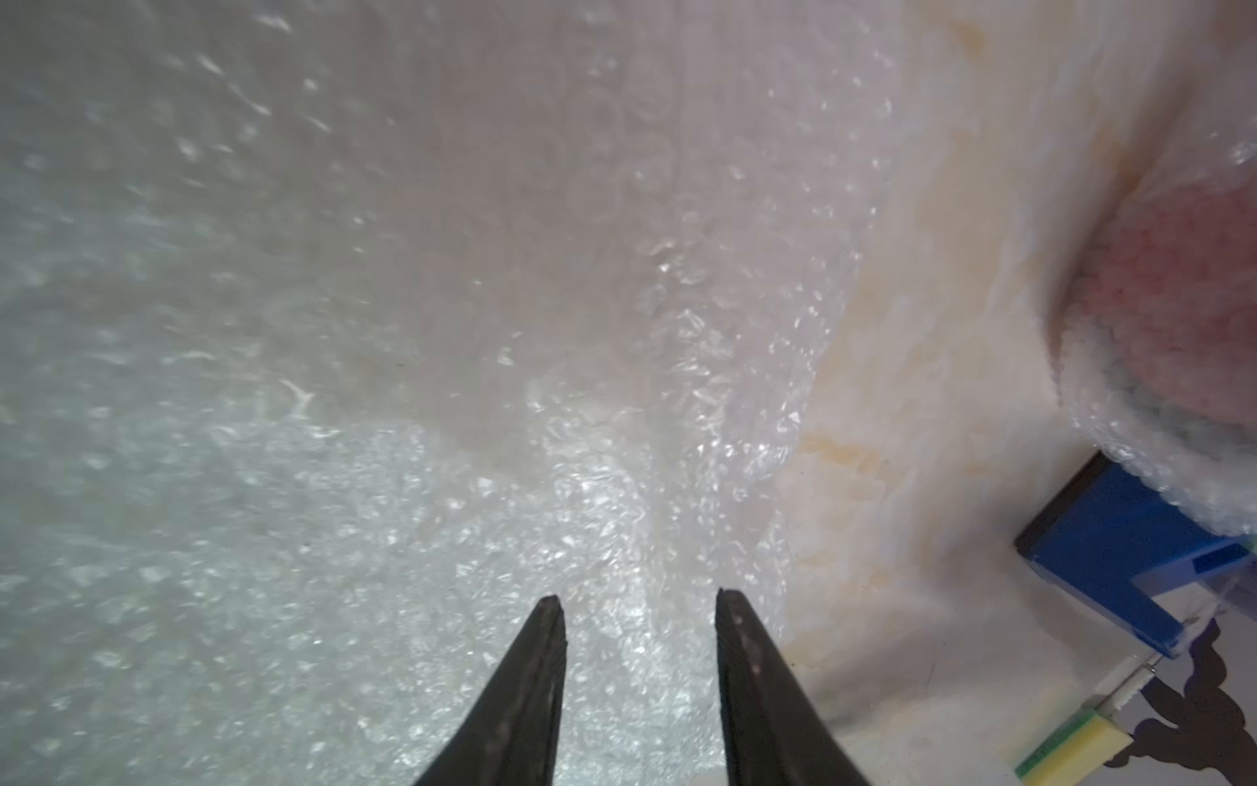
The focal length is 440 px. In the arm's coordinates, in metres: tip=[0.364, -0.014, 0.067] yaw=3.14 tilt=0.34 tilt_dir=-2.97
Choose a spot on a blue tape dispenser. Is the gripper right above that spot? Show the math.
Blue tape dispenser: at (1114, 551)
Spot straight below the gripper: (579, 489)
Gap right in the image ≈ 0.279 m
Gap up in the image ≈ -0.089 m
Image right, in the arm's axes = (cos(yaw), sin(yaw)) = (cos(3.14), sin(3.14)) = (-1.000, 0.002)
Image up, in the arm's axes = (-sin(yaw), cos(yaw)) = (-0.002, -1.000)
Move = gap right × image right + gap up × image up = 0.279 × (-1.000, 0.002) + (-0.089) × (-0.002, -1.000) = (-0.279, 0.090) m
New position = tip + move = (0.364, -0.014) + (-0.279, 0.090) = (0.085, 0.076) m
Length of the move = √((-0.279)² + 0.090²) = 0.293 m
Lined up (within 0.02 m)? 0.293 ≥ 0.02, so no
